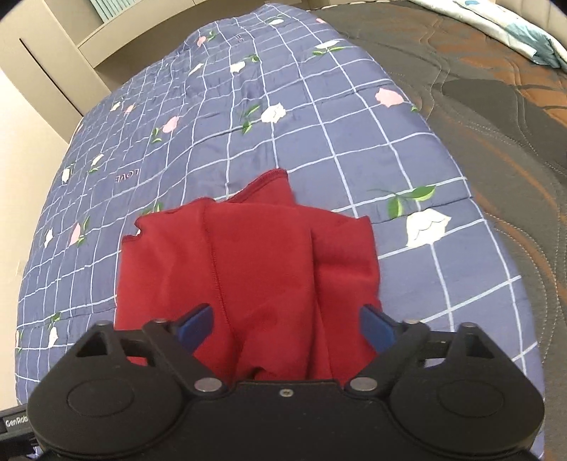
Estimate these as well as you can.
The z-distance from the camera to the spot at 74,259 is 38 centimeters.
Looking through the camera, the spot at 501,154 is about 28 centimeters away.
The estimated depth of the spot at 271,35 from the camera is 53 centimeters.
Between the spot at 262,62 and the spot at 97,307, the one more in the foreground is the spot at 97,307.
